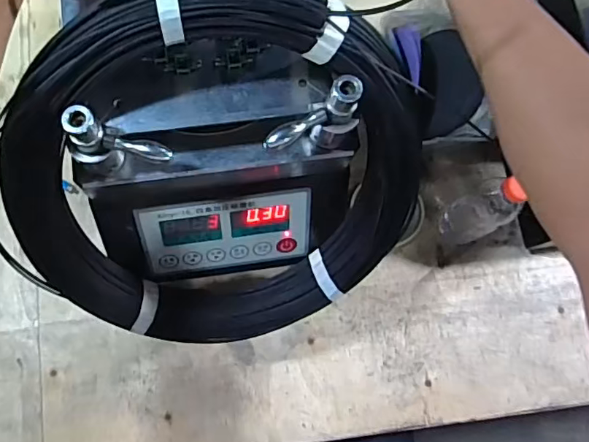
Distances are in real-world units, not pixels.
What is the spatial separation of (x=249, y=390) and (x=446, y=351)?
23.1 cm

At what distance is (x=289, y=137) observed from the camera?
14.01 inches

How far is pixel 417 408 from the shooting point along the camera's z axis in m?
0.585

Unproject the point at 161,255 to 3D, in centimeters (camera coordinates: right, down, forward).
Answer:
(-12.2, 3.1, 45.4)

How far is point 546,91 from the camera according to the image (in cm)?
32.5

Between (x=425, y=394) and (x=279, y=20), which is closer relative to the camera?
(x=279, y=20)

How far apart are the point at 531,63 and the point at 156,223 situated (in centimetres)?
29.9

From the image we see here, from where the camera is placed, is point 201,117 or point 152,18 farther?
point 201,117

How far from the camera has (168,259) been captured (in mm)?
459

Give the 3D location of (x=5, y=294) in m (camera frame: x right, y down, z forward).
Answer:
(-0.332, 0.085, 0.554)

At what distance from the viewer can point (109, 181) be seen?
0.366 meters

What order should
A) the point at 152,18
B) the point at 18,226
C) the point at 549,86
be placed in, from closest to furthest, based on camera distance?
1. the point at 152,18
2. the point at 549,86
3. the point at 18,226

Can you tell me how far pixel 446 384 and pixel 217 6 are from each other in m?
0.480

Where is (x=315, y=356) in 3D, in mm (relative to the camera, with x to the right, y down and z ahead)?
(22, 155, 583)

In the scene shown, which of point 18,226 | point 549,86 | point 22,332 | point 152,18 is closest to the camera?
point 152,18

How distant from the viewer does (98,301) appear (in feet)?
1.354

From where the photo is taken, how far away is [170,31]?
29.6cm

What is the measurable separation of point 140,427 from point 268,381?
0.490 feet

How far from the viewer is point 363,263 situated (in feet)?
1.453

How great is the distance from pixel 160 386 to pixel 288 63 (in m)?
0.382

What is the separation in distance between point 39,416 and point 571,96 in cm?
56.6

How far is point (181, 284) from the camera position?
1.961 feet
